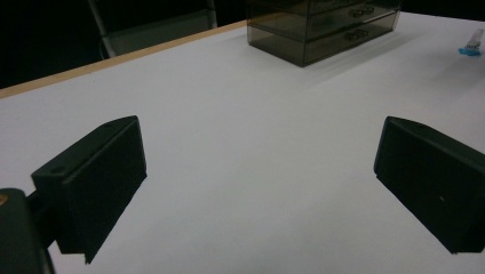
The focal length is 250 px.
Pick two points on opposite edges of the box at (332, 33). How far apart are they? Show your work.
Real size ~ 25.3 cm
Edge pixels: (247, 33), (384, 33)
Size in pixels = 384 - 247 = 137 px
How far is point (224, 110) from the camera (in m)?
0.288
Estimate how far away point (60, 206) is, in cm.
6.1
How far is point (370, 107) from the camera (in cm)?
27.3
